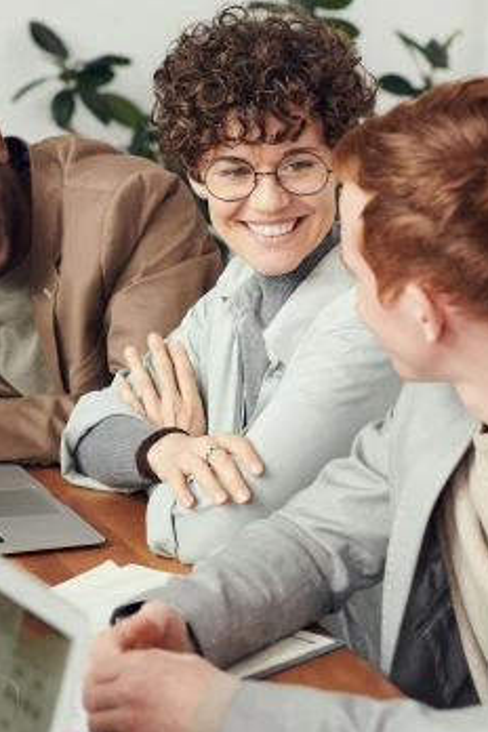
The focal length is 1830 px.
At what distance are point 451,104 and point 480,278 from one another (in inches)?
5.4

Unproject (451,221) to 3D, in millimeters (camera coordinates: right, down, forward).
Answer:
(155, -108, 1369)

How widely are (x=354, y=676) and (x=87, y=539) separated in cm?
48

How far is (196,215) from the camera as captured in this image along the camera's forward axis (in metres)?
2.67

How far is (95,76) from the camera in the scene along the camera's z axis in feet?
14.5

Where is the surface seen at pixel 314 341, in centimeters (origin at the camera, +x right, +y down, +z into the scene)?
(8, -3, 201)

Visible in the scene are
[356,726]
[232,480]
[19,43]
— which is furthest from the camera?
[19,43]

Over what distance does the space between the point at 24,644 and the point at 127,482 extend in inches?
39.3

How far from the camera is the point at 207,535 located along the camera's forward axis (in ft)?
6.08

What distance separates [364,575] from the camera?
169 centimetres

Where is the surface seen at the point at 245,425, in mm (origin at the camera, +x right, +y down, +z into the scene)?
(1, 70, 2163)

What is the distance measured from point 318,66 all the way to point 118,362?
603mm

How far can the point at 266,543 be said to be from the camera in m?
1.66

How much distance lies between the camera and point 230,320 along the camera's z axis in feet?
7.14

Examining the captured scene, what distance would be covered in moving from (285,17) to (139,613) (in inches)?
37.8

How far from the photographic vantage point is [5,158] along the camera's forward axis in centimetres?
266

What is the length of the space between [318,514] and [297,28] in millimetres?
675

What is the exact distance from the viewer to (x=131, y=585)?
1788 millimetres

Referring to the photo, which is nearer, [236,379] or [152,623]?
[152,623]

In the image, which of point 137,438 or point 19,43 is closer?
point 137,438

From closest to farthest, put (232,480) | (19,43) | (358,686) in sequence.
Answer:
(358,686)
(232,480)
(19,43)

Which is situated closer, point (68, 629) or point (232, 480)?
point (68, 629)

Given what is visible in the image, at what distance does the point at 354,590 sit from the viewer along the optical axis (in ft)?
5.58
